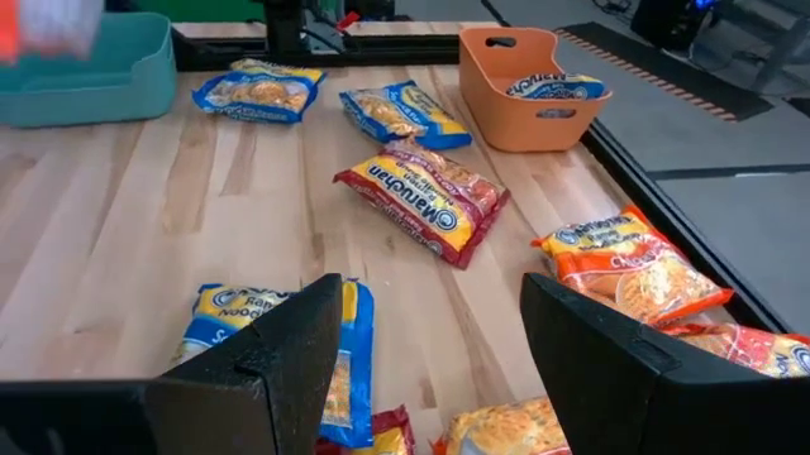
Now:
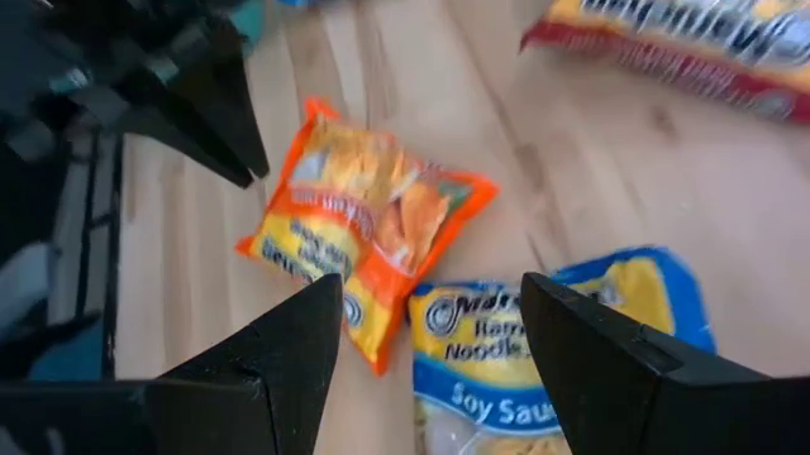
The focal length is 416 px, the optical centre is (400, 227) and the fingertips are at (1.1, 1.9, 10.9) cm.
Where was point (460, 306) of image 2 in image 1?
[240, 293]
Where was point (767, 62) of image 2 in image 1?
[434, 226]
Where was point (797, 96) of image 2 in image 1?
[444, 247]
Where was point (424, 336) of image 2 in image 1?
[208, 306]
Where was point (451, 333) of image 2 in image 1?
[228, 304]
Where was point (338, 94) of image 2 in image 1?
[207, 172]
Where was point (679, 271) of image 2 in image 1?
[367, 293]
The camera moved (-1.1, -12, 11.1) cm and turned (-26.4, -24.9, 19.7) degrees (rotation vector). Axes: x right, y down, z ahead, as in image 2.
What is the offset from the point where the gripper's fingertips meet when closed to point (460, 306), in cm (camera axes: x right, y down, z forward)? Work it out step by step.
Match in image 1: (240, 293)
Lens distortion: small
Without the rotation = (240, 293) rotated by (26.4, 24.9, -19.7) degrees = (424, 117)
Disparity in y = 117 - 306 = -189 px
Pixels from centre = 117 - 227 = -110 px
Depth = (focal length * move down - pixels from centre * move ahead) / disparity = (416 * (-12) - (-110) * 11.1) / (-189) = (-4992 - (-1221)) / (-189) = -3771 / (-189) = 20.0 cm
Right of the camera = (x - centre x) * depth / focal length = (460 - 400) * 20.0 / 416 = 2.9 cm
Down from the camera = (y - centre y) * depth / focal length = (306 - 227) * 20.0 / 416 = 3.8 cm
From the fingertips = (right, down, depth) - fingertips = (2.9, 3.8, 20.0) - (1.1, 1.9, 10.9) = (1.8, 1.9, 9.1) cm
Between the fingers? no
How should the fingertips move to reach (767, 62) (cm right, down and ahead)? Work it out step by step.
Match in image 1: (434, 226)
Lens distortion: small
Without the rotation = (434, 226) rotated by (26.4, 24.9, -19.7) degrees = (612, -51)
Disparity in x = 612 - 767 = -155 px
Pixels from centre = 612 - 400 = 212 px
Depth = (focal length * move right - pixels from centre * move ahead) / disparity = (416 * (-1.1) - 212 * 11.1) / (-155) = (-457.6 - 2353.2) / (-155) = -2810.8 / (-155) = 18.1 cm
Right of the camera: about 16.2 cm
Down from the camera: about -7.3 cm
From the fingertips = (right, down, depth) - fingertips = (16.2, -7.3, 18.1) - (1.1, 1.9, 10.9) = (15.1, -9.2, 7.2) cm
Between the fingers? no
